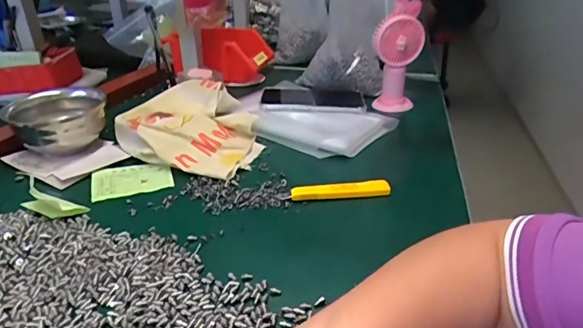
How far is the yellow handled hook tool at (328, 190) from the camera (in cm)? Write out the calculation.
Edges: (278, 197), (390, 187)
True size across the line of sight: about 12.8 cm
Apparent size = sqrt((390 - 278)^2 + (197 - 187)^2) = 112 px
Focal length: about 430 px
Depth = focal length * true size / apparent size = 430 * 12.8 / 112 = 49.1 cm
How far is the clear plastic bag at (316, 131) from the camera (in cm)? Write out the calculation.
Edges: (253, 124), (395, 128)
True size across the line of sight: about 20.9 cm
Apparent size = sqrt((395 - 253)^2 + (128 - 124)^2) = 142 px
Depth = focal length * true size / apparent size = 430 * 20.9 / 142 = 63.3 cm
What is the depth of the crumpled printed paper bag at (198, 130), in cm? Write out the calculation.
Edges: (115, 117), (264, 148)
True size across the line of sight: about 21.4 cm
Apparent size = sqrt((264 - 115)^2 + (148 - 117)^2) = 152 px
Depth = focal length * true size / apparent size = 430 * 21.4 / 152 = 60.5 cm
